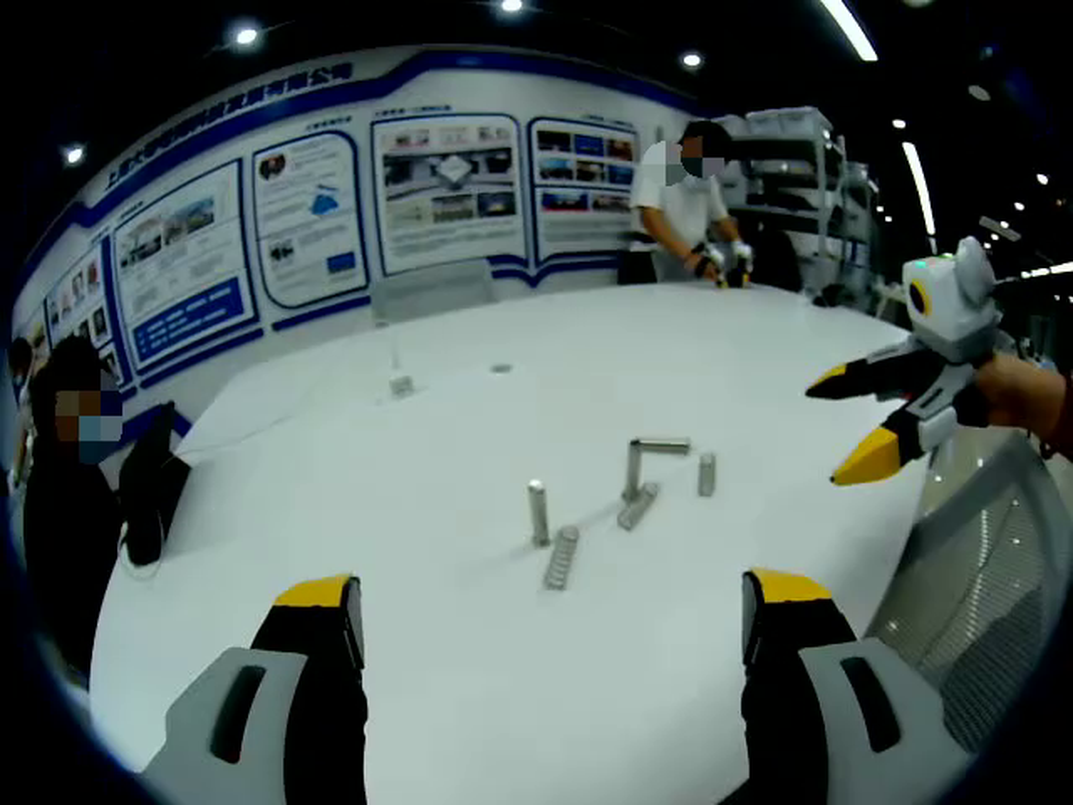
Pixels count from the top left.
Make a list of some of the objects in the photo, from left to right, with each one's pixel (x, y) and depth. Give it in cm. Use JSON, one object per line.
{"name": "wall poster", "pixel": [305, 208], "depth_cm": 147.2}
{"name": "gray chair", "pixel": [446, 287], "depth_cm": 112.7}
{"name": "wall poster", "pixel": [448, 192], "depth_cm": 184.7}
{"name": "silver metal pin", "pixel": [537, 493], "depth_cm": 23.9}
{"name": "wall poster", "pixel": [582, 171], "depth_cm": 215.3}
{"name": "silver metal pin", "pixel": [631, 514], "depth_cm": 27.9}
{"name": "silver metal pin", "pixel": [634, 455], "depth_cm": 28.0}
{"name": "silver metal pin", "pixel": [647, 445], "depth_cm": 36.6}
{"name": "silver metal pin", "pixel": [706, 480], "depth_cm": 30.4}

